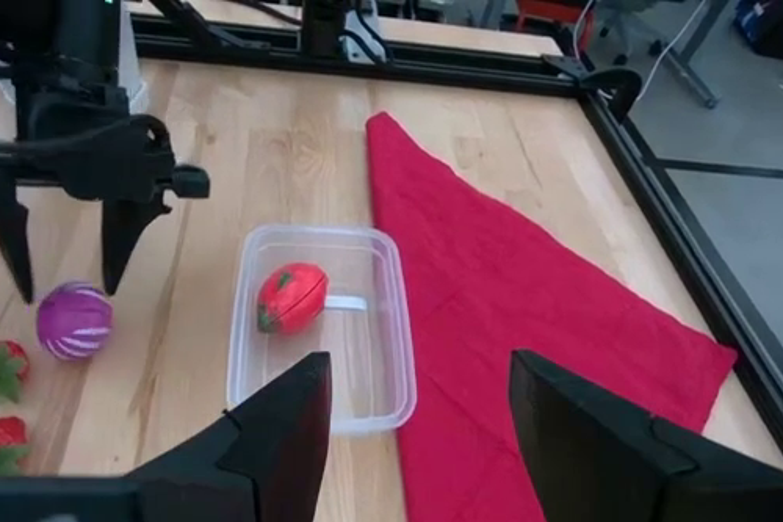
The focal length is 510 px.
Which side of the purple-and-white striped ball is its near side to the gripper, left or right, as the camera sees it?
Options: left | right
right
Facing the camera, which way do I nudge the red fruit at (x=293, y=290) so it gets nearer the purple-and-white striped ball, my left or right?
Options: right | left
right
